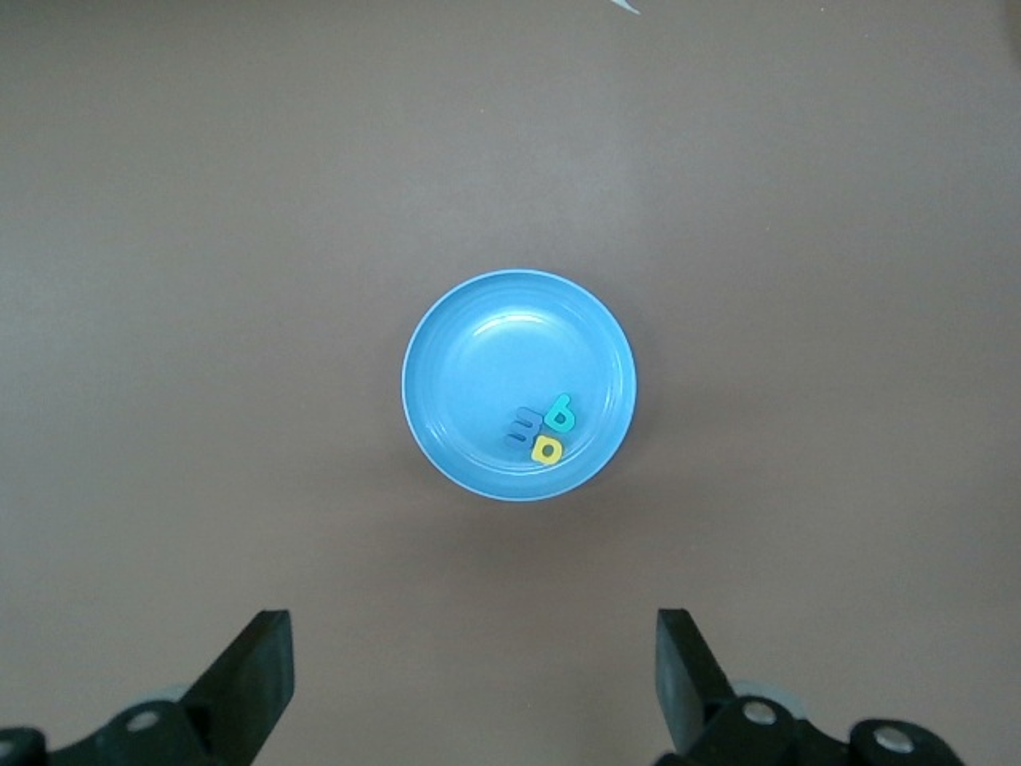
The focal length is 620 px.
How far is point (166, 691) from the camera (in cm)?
59.8
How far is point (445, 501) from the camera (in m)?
0.563
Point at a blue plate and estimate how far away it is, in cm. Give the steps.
Location: (519, 383)
Edges: (402, 385), (635, 385)
Size in the image = 635 - 402 = 233 px
Actual size ≈ 19.5 cm
Depth = focal length × actual size / size in the image = 620 × 19.5 / 233 = 51.9 cm
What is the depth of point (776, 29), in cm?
49.8
